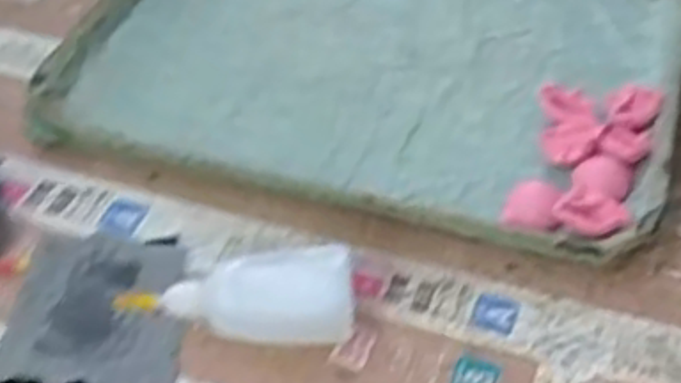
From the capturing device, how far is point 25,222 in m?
0.51

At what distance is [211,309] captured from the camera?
0.44 metres

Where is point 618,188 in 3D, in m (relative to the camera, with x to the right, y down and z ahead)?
(0.139, -0.001, 0.493)

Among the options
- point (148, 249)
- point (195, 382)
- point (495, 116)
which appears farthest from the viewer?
point (495, 116)

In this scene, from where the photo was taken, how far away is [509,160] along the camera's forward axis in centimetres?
52.8

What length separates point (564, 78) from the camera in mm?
573

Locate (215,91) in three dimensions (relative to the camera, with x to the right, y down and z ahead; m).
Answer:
(-0.070, -0.057, 0.569)

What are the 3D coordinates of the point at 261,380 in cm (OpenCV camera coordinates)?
(-3.4, 8.2, 44.1)

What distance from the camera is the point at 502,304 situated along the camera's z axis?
465 mm

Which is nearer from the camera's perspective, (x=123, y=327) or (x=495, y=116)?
(x=123, y=327)

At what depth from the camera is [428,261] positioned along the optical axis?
0.48 meters

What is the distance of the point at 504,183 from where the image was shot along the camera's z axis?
0.51 m

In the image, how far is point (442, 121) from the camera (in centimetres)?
54.1

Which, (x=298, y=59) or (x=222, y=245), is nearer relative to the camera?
(x=222, y=245)

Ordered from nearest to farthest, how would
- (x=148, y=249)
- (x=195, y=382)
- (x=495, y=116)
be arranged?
(x=195, y=382) < (x=148, y=249) < (x=495, y=116)

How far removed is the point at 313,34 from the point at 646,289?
0.26m

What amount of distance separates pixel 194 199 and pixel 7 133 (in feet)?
0.37

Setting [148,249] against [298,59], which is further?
[298,59]

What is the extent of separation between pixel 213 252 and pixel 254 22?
0.590ft

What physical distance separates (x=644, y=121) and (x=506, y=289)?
129mm

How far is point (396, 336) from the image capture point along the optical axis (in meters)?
0.46

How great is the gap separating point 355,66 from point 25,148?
187mm

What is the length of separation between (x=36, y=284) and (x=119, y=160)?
8.4cm
